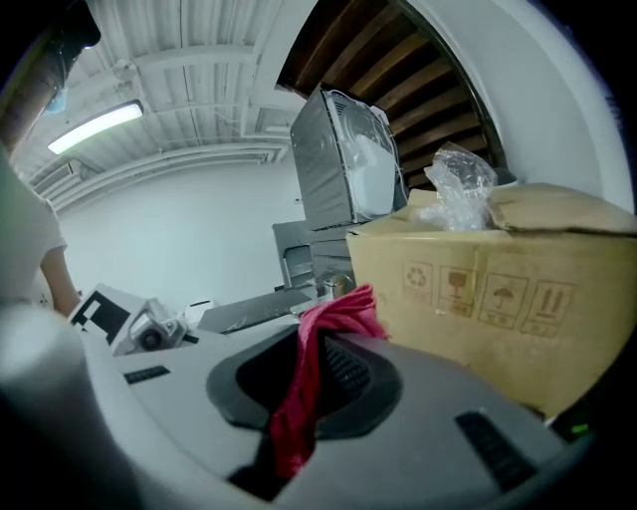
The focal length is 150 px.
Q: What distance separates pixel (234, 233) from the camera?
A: Judging by eye, pixel (234, 233) is 2.10 metres from the camera.
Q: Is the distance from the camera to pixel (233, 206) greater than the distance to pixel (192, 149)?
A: yes
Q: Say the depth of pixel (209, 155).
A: Pixel (209, 155) sits 1.60 metres from the camera.
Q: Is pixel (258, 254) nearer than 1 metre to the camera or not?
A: no
